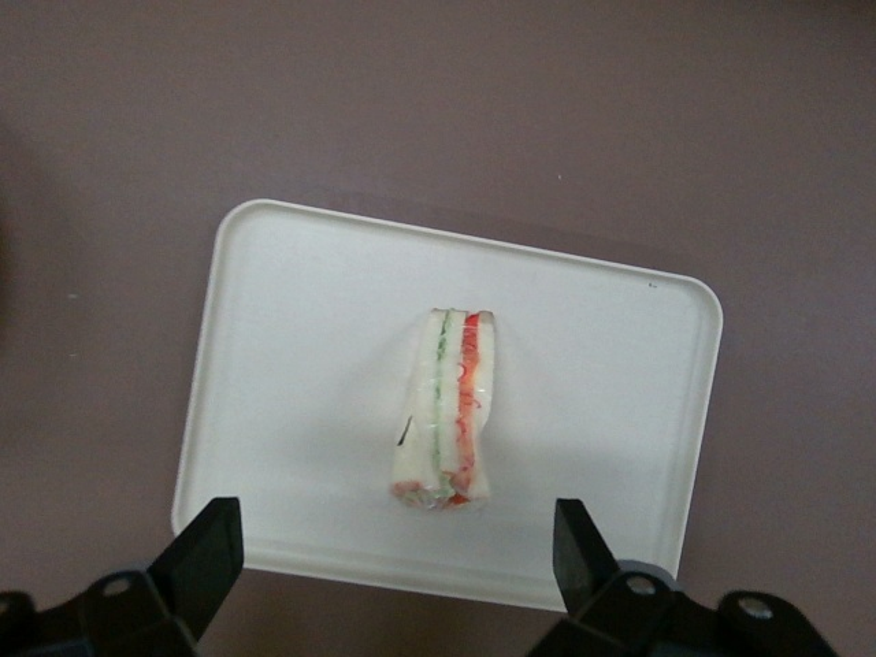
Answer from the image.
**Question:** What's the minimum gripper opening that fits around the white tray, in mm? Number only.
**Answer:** 265

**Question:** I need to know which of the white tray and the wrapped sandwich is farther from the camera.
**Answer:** white tray

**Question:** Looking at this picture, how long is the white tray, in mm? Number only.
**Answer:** 381

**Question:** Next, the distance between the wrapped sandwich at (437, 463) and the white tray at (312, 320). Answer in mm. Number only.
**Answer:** 148

